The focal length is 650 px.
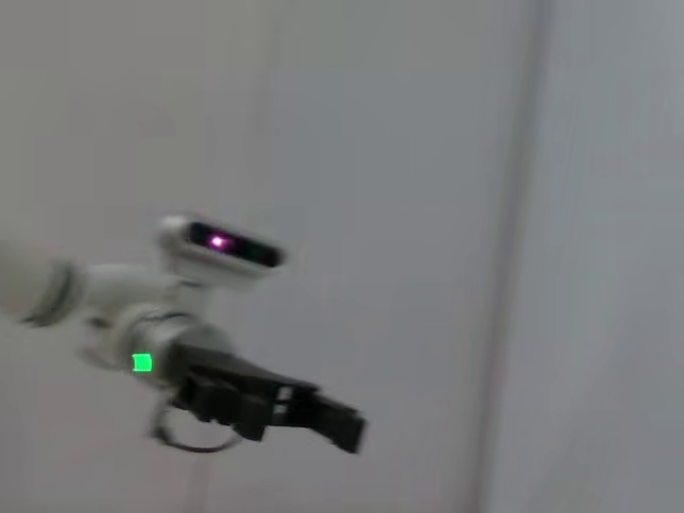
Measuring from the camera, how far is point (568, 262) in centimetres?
68.4

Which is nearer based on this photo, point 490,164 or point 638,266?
point 638,266

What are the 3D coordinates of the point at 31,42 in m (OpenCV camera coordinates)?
(-0.320, -0.218, 0.659)

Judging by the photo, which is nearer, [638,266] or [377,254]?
[638,266]

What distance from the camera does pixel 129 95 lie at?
0.690 m

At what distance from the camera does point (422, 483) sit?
822 millimetres

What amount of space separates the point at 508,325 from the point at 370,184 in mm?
235

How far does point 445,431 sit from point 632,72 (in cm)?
46.8

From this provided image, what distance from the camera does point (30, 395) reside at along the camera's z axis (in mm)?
684

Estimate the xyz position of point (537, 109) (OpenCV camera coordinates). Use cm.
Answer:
(21.8, -17.3, 75.7)

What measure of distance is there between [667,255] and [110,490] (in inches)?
24.03

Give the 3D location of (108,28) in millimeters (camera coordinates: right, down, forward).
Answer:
(-249, -238, 677)

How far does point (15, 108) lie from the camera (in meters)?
0.664

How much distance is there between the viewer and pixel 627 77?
634mm

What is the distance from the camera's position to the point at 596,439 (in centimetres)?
61.8

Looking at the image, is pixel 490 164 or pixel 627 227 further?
pixel 490 164

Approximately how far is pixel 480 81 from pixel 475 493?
1.648ft

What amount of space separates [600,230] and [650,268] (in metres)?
0.077

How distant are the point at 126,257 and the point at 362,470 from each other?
0.379 meters

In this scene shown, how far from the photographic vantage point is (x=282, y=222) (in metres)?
0.741

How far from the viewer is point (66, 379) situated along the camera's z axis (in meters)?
0.691
